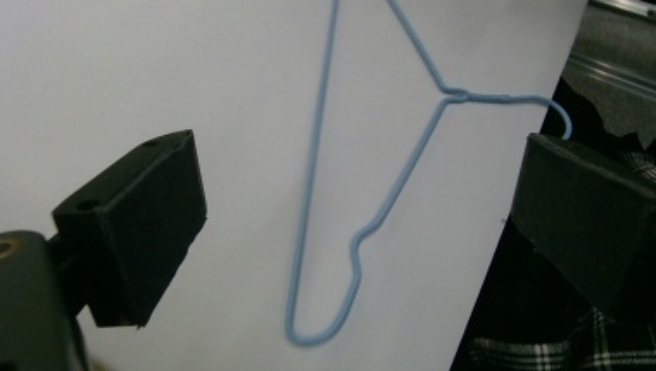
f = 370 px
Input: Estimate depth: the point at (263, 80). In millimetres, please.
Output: 309 mm
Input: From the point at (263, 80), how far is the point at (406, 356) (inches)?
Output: 9.1 in
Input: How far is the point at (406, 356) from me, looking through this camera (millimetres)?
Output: 211 mm
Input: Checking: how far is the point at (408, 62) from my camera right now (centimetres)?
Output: 32.2 cm
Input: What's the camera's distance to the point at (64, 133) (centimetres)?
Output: 28.0 cm
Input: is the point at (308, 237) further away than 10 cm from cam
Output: yes
